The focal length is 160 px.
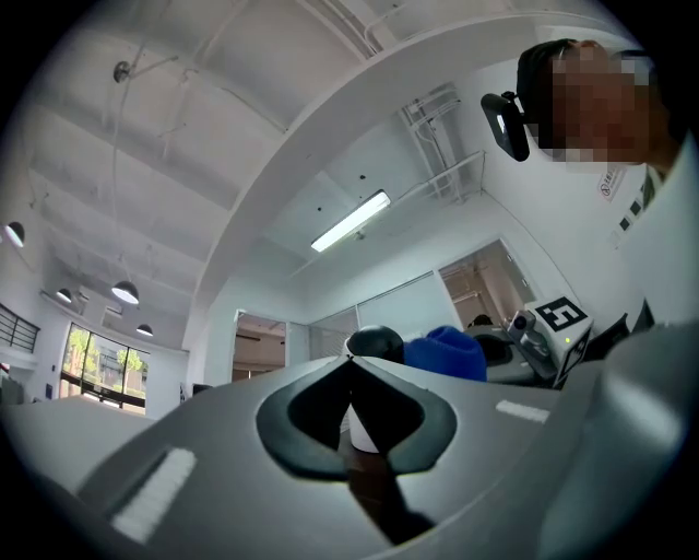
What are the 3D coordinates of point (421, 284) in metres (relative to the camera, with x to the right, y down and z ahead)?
(0.981, 0.085, 2.192)

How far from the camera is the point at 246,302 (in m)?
2.554

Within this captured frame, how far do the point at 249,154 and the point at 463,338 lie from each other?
89.36 inches

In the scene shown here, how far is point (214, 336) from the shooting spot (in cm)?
197.2

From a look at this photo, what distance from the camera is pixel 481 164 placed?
1526 mm

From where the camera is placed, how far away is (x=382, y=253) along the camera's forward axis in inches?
108.50

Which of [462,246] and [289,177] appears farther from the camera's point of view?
[462,246]

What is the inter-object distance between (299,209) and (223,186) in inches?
47.26

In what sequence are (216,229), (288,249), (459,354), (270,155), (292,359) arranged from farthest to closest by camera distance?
1. (288,249)
2. (292,359)
3. (216,229)
4. (270,155)
5. (459,354)

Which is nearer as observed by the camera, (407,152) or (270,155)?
(270,155)

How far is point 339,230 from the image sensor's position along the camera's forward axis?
6.825ft

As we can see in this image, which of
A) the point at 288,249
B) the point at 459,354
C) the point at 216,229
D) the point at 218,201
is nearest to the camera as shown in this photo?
the point at 459,354

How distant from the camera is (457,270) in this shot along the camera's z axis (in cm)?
211.4

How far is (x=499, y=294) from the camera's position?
2028 millimetres

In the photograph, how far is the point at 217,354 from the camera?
190.2cm

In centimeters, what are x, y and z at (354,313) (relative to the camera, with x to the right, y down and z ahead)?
(6.5, 59.7, 280.7)

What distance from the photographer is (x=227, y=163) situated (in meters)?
1.401

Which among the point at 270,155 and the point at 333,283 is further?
the point at 333,283

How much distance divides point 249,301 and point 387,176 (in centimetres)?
301.5

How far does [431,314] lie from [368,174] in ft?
6.936

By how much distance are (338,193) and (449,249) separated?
1.773m

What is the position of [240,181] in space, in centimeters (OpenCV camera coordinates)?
(-134.0, -119.6, 162.1)

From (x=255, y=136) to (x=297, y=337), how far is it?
3213 mm
